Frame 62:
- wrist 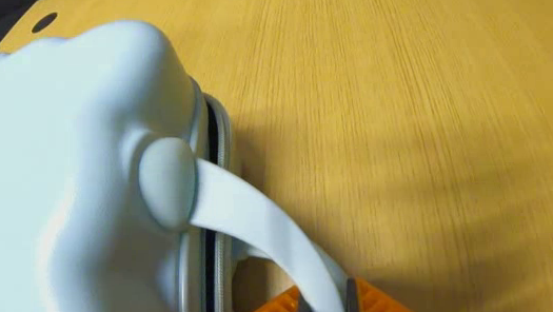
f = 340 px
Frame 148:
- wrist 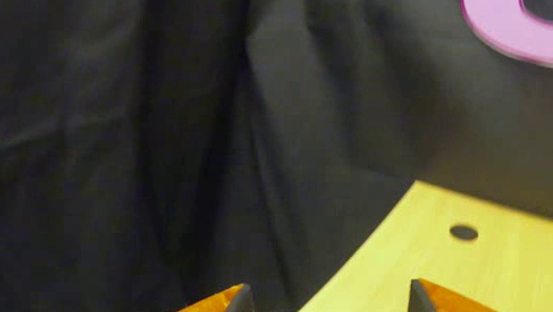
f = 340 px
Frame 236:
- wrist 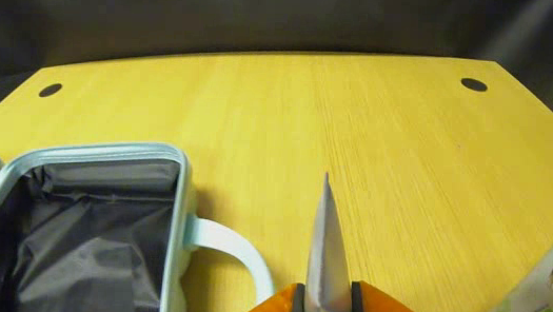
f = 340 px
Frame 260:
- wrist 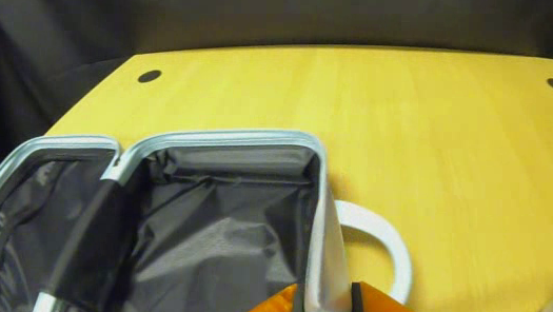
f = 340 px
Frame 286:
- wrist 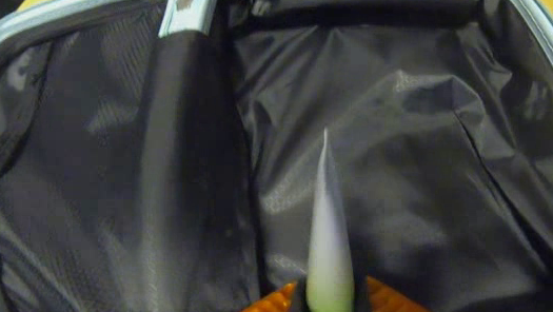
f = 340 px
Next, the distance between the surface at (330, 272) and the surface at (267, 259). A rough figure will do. 0.06m
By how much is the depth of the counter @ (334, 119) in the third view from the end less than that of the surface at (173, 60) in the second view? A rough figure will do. 0.12m
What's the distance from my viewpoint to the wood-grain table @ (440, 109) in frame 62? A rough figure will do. 0.23m
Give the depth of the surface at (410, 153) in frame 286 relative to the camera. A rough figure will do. 0.18m
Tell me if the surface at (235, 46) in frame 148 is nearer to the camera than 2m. yes
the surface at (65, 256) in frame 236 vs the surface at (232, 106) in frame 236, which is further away the surface at (232, 106) in frame 236
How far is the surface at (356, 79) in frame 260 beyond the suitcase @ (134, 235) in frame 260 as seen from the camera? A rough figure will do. 0.21m
